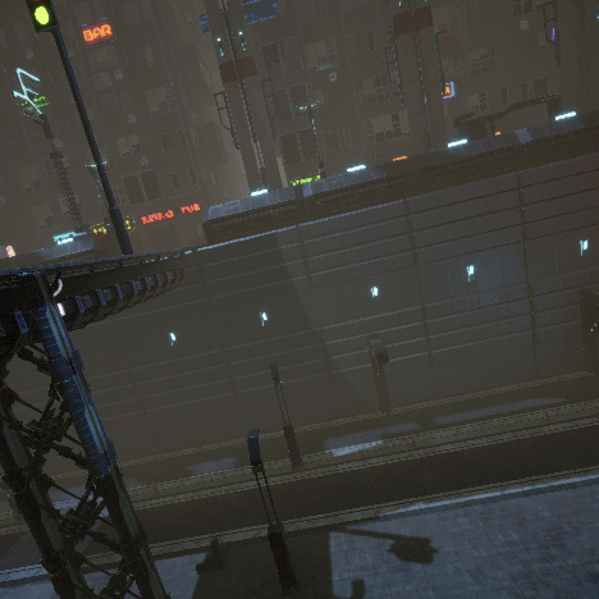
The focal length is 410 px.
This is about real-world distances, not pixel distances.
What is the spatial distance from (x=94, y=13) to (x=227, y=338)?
25.6 metres

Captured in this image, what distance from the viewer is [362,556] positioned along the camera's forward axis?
13888 millimetres

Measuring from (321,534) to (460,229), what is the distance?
670 inches

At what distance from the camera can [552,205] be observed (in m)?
22.6

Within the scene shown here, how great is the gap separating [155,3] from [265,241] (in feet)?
73.3

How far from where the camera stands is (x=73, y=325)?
1248 centimetres

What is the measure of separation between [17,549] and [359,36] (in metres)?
38.5

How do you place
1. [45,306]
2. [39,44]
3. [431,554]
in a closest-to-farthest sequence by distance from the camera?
[45,306] → [431,554] → [39,44]

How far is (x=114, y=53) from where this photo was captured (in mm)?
31468

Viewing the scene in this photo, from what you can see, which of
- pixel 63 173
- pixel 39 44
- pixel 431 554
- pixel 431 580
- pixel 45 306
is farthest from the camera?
pixel 39 44

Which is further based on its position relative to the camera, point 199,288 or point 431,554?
point 199,288

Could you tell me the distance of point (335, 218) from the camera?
23.0 meters

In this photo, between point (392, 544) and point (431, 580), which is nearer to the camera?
point (431, 580)

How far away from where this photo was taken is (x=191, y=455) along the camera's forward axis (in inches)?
967

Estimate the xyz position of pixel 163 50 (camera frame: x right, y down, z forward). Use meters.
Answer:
(-10.19, -18.37, 32.37)

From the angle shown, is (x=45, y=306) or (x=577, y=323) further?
(x=577, y=323)

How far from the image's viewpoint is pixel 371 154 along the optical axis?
108 ft

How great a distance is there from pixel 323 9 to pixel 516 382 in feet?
96.3

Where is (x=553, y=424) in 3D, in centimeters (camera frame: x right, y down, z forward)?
(1227, 609, 1939)

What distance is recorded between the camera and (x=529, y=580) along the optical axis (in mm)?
11636

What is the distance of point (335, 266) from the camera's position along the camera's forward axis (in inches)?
925

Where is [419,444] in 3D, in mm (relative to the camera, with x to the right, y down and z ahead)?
(6031, 7385, 20107)

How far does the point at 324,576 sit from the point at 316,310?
555 inches
